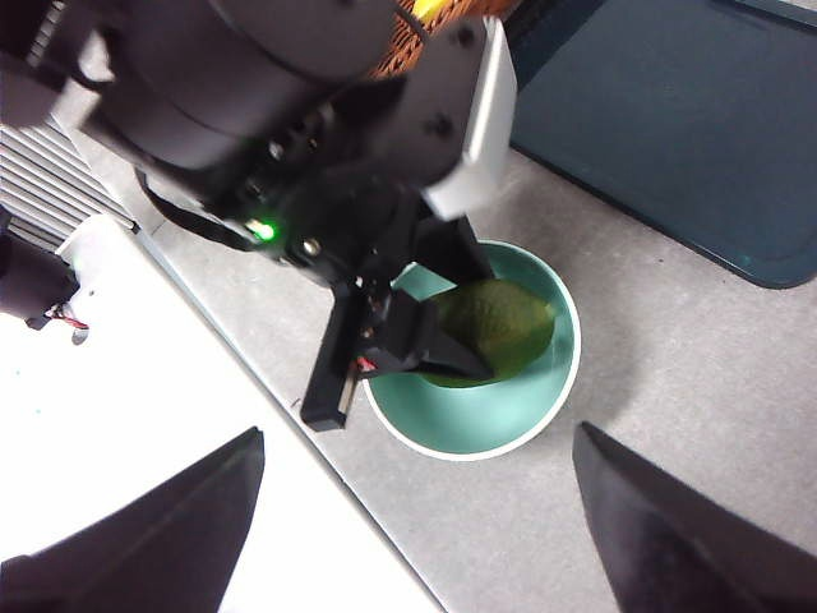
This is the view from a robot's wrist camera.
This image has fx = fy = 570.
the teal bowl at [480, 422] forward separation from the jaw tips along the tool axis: 18 cm.
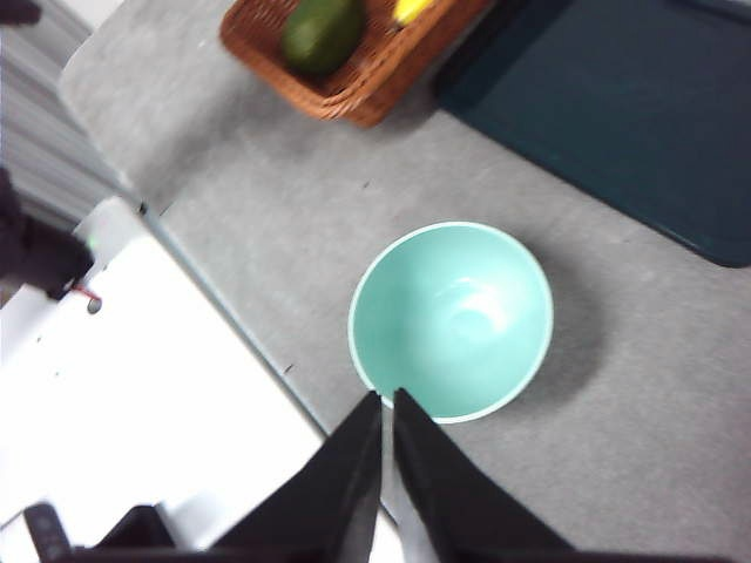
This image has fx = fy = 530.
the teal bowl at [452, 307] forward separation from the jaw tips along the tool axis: 23 cm.
